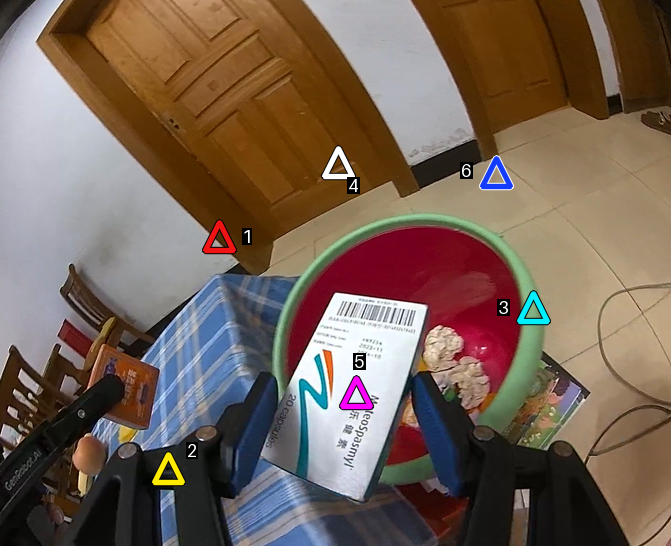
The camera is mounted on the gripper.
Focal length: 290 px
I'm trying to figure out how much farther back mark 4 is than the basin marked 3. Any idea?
125.4 cm
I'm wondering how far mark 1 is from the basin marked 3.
143.9 cm
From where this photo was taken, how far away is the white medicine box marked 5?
10.4 cm
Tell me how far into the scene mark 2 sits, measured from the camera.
5.6 cm
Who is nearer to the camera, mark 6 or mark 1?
mark 6
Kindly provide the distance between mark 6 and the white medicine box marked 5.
130.5 cm
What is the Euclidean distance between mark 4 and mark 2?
148.3 cm
